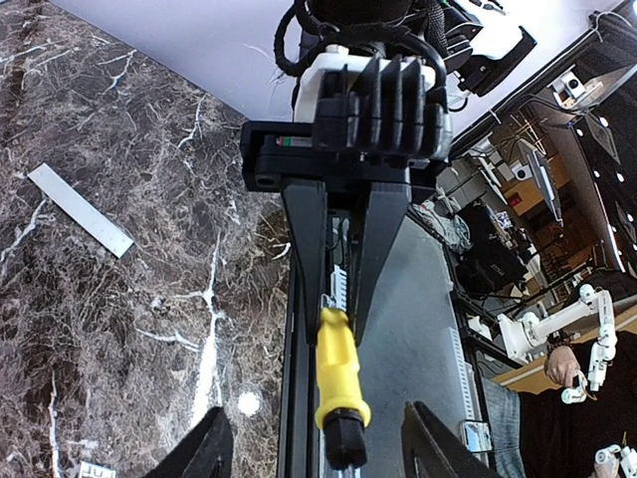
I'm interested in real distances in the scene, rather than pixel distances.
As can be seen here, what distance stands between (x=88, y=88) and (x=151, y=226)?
0.263 metres

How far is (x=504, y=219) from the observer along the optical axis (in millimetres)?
3580

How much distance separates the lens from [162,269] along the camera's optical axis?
359mm

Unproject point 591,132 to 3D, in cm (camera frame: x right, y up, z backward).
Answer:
(470.4, 179.2, -415.9)

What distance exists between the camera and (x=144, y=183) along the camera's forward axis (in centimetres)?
40.3

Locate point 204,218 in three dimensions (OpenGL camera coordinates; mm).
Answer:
(-141, 29, -442)

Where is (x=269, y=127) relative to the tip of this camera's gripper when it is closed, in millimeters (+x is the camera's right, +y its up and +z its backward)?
(-21, 106, -60)

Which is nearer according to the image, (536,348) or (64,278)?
(64,278)

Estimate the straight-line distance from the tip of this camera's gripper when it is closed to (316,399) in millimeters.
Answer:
338

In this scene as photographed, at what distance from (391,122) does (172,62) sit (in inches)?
27.82

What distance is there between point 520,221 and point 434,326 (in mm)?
4260

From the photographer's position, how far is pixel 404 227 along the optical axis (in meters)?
0.865

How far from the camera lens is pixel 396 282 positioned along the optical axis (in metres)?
0.684

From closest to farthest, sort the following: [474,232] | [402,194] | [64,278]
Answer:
[402,194] → [64,278] → [474,232]

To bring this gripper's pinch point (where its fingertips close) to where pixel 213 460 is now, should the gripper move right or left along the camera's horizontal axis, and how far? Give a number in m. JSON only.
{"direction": "left", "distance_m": 0.027}

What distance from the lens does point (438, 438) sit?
6.8cm

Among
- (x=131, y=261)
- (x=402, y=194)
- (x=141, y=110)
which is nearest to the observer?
(x=402, y=194)

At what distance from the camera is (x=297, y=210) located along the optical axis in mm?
151

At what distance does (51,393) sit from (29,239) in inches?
6.03

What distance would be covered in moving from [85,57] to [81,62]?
0.064ft

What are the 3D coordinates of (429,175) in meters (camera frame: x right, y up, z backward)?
(0.064, 0.035, -0.174)

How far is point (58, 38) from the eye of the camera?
0.407 metres

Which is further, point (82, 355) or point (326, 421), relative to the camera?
point (82, 355)

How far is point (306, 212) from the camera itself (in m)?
0.151

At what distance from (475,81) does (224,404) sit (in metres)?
0.505

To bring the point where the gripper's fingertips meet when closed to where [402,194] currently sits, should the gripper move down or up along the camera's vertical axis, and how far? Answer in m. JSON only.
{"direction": "up", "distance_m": 0.075}

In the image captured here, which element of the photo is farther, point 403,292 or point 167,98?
point 403,292
